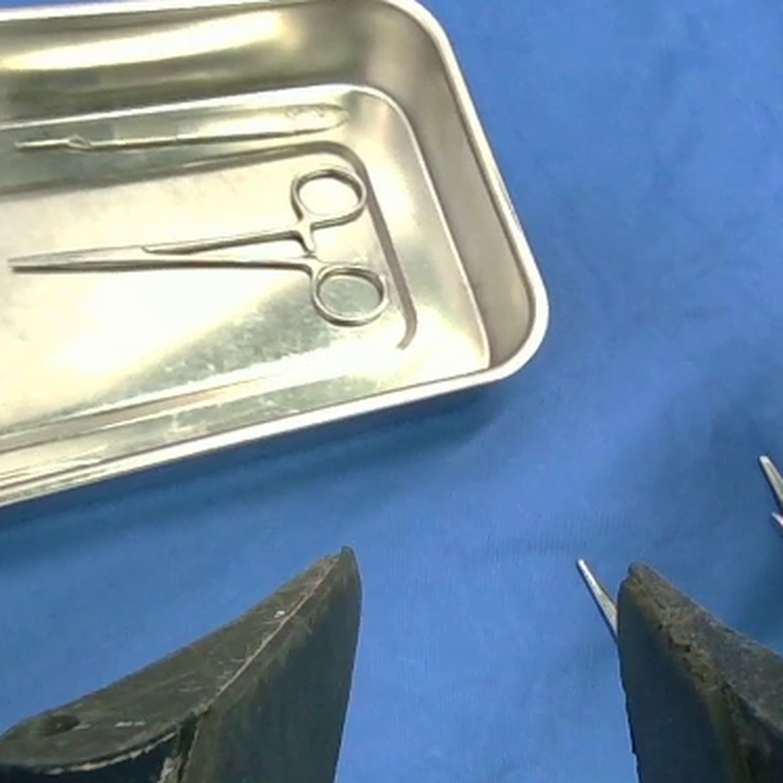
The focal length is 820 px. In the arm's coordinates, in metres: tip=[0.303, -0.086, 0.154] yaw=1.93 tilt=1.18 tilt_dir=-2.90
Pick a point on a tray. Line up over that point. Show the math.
Tray: at (269, 164)
Where the gripper would land: (375, 645)
Gap right in the image ≈ -0.050 m
Gap up in the image ≈ 0.181 m
Image right, in the arm's axes = (cos(yaw), sin(yaw)) = (cos(1.93), sin(1.93)) = (-0.352, 0.936)
Image up, in the arm's axes = (-sin(yaw), cos(yaw)) = (-0.936, -0.352)
Move = gap right × image right + gap up × image up = -0.050 × (-0.352, 0.936) + 0.181 × (-0.936, -0.352) = (-0.152, -0.111) m
Goal = tip + move = (0.303, -0.086) + (-0.152, -0.111) = (0.151, -0.197) m
Length of the move = √((-0.152)² + (-0.111)²) = 0.188 m
Lined up already (within 0.02 m)? 0.188 ≥ 0.02, so no
